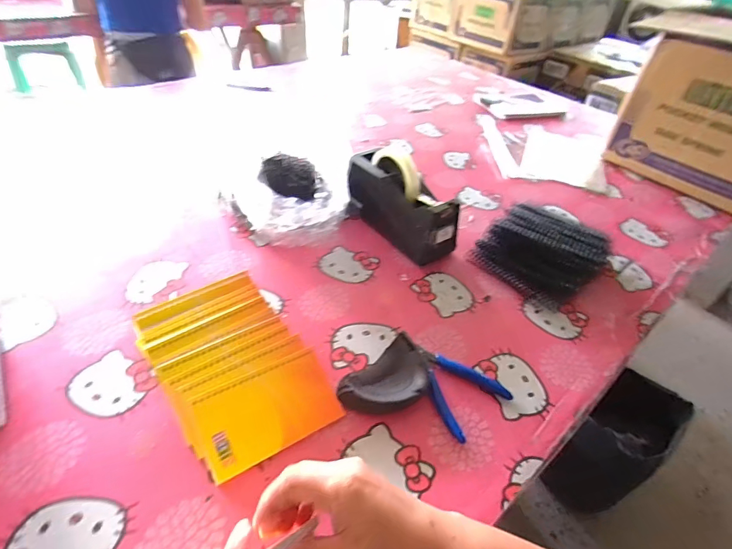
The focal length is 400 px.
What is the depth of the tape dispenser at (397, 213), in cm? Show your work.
Edge pixels: (349, 162), (455, 247)
Physical span ≈ 21.0 cm
Span in pixels = sqrt((455 - 349)^2 + (247 - 162)^2) = 136 px
Distance = focal length * physical span / span in pixels = 400 * 21.0 / 136 = 61.8 cm
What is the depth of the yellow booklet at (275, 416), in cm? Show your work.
Edge pixels: (201, 449), (331, 385)
Physical span ≈ 14.3 cm
Span in pixels = sqrt((331 - 201)^2 + (449 - 385)^2) = 145 px
Distance = focal length * physical span / span in pixels = 400 * 14.3 / 145 = 39.4 cm
